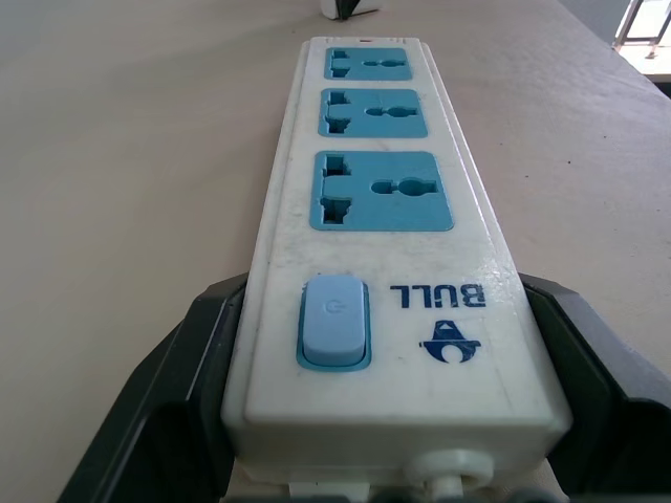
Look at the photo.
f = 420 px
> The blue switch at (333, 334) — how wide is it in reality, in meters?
0.012
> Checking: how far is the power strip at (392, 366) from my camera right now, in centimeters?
7.0
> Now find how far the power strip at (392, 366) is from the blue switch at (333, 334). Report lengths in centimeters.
1.1
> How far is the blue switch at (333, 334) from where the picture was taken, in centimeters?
7.0
